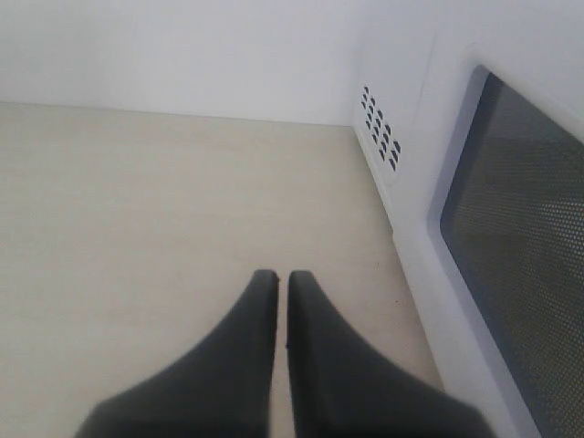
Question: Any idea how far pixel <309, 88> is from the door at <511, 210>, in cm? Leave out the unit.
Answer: 42.9

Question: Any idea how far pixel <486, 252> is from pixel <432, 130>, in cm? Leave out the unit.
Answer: 11.5

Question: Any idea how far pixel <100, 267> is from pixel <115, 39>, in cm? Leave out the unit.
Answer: 34.6

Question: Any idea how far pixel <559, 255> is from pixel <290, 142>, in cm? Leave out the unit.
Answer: 43.5

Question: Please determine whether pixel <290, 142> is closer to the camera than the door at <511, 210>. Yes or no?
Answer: no

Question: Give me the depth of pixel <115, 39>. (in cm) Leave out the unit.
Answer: 59.4

